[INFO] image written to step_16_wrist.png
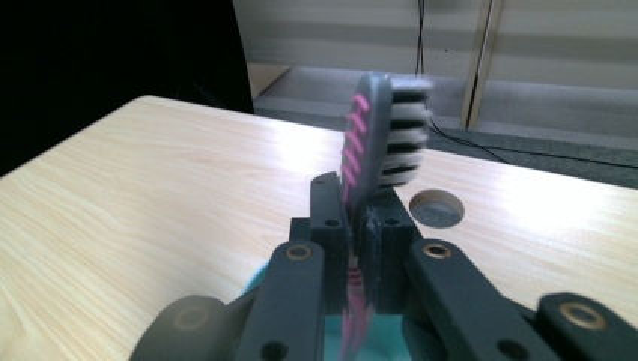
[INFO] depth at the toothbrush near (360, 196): 90mm
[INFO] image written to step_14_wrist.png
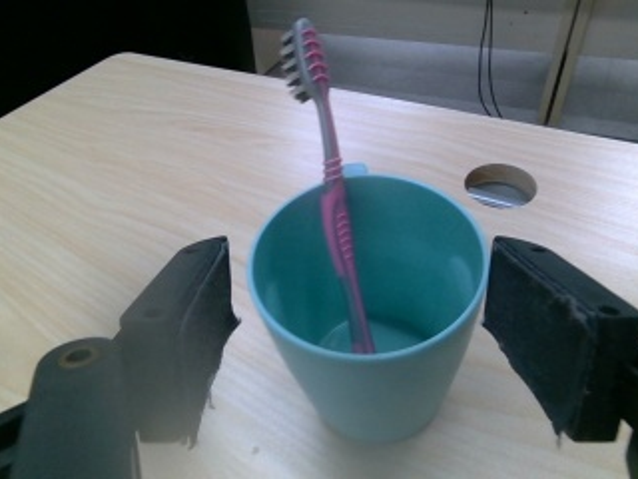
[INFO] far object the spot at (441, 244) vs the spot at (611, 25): the spot at (611, 25)
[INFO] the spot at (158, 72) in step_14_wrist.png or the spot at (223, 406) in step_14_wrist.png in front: the spot at (223, 406) in step_14_wrist.png
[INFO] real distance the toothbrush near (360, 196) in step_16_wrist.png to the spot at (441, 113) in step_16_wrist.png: 1574mm
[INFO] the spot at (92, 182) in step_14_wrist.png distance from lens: 396mm
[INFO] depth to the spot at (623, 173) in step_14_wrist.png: 307mm
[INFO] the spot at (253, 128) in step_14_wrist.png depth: 418mm
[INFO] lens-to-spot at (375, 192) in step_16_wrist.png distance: 90mm
